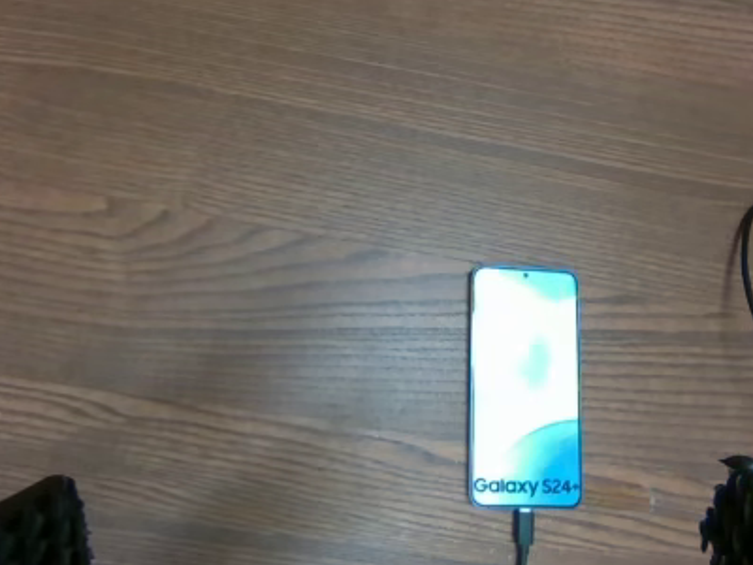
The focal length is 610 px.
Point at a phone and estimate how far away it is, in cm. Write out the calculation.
Pixel: (526, 441)
Endpoints: (526, 268), (526, 507)
Size in the image = 507 − 268 = 239 px
Physical size ≈ 15.6 cm
Distance = focal length × physical size ÷ size in the image = 610 × 15.6 ÷ 239 = 39.8 cm
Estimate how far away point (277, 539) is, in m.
0.376
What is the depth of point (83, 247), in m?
0.390
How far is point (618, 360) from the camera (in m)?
0.424
